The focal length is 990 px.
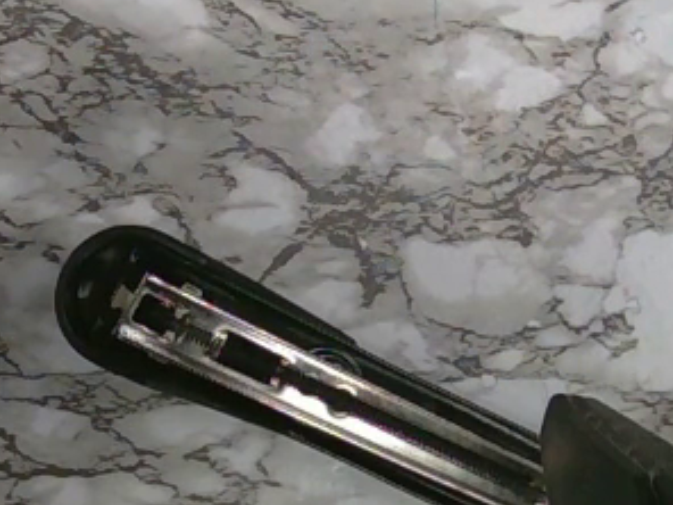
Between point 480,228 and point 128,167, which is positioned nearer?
point 128,167

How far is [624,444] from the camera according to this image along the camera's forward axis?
119 mm

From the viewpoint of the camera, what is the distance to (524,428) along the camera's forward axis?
0.765ft

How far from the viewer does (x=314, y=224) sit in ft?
0.717

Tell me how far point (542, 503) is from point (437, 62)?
0.102 metres

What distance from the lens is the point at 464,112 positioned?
0.748 ft

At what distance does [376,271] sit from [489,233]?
3.0cm

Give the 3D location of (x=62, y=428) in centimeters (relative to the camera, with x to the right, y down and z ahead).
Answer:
(-5.8, 3.7, 20.4)

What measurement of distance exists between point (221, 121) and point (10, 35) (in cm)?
4.5

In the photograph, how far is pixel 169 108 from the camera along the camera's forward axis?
0.671ft

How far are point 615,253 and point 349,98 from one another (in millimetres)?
80

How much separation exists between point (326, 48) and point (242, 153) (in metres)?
0.029

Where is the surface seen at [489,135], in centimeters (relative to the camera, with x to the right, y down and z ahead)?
(3.5, -2.7, 23.1)

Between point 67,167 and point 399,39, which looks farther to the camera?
point 399,39

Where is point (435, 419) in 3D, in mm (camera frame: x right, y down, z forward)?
(21, 36, 212)

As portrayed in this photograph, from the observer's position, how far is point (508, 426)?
22.6 centimetres

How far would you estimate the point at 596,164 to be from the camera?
242 mm

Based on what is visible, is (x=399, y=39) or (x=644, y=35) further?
(x=644, y=35)

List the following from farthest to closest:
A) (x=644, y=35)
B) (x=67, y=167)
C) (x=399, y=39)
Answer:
(x=644, y=35) → (x=399, y=39) → (x=67, y=167)

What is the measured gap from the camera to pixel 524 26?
23.1 cm

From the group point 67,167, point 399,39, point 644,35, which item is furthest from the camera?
point 644,35

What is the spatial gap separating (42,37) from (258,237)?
0.197 ft

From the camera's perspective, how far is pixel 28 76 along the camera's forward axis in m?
0.194
